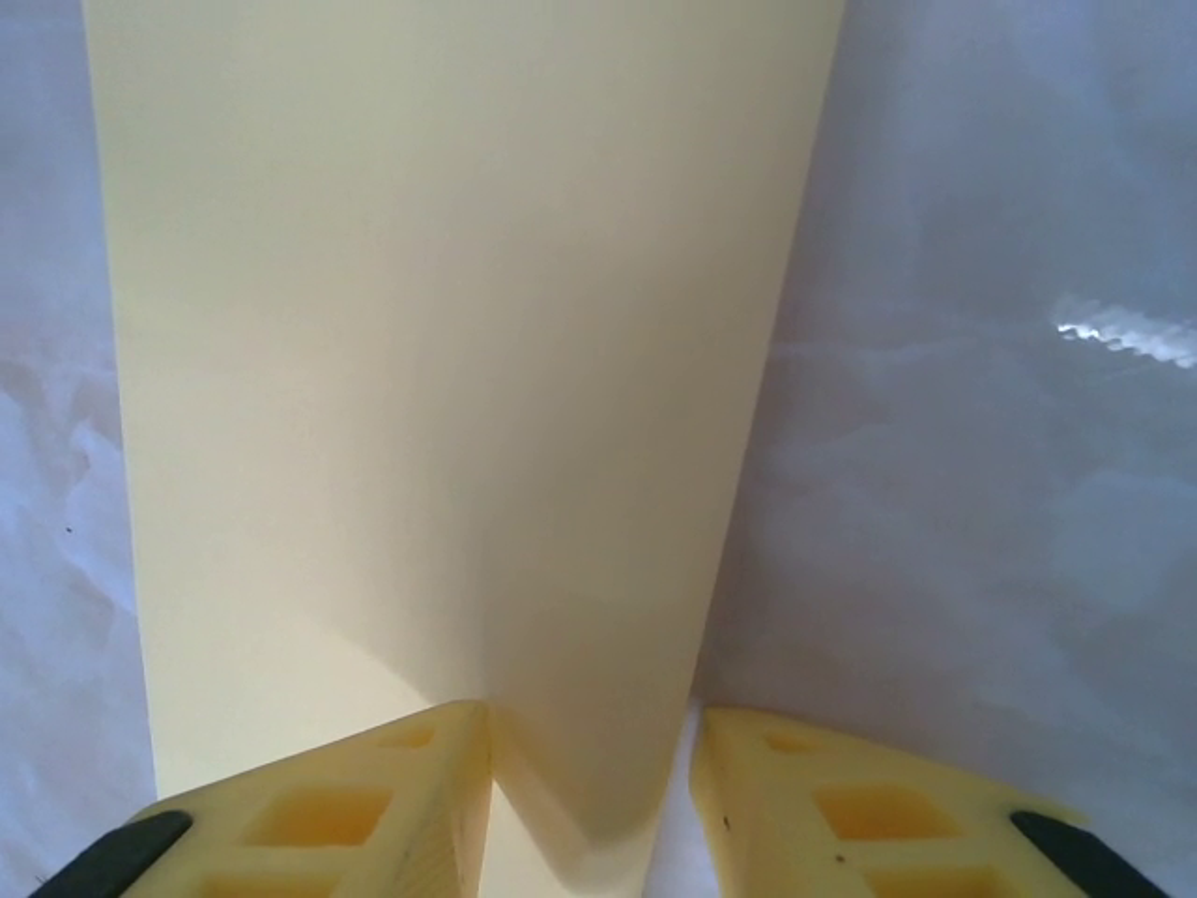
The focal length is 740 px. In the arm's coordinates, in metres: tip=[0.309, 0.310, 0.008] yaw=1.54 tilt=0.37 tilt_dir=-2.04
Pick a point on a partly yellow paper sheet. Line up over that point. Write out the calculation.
Partly yellow paper sheet: at (446, 253)
Going straight down, the gripper lands at: (609, 725)
Gap right in the image ≈ -0.019 m
Gap up in the image ≈ 0.058 m
Image right, in the arm's axes = (cos(yaw), sin(yaw)) = (cos(1.54), sin(1.54)) = (0.031, 1.000)
Image up, in the arm's axes = (-sin(yaw), cos(yaw)) = (-1.000, 0.031)
Move = gap right × image right + gap up × image up = -0.019 × (0.031, 1.000) + 0.058 × (-1.000, 0.031) = (-0.059, -0.017) m
Target = tip + move = (0.309, 0.310) + (-0.059, -0.017) = (0.250, 0.293) m
Length of the move = √((-0.059)² + (-0.017)²) = 0.061 m
Lined up to begin with (within 0.02 m)? 0.061 ≥ 0.02, so no
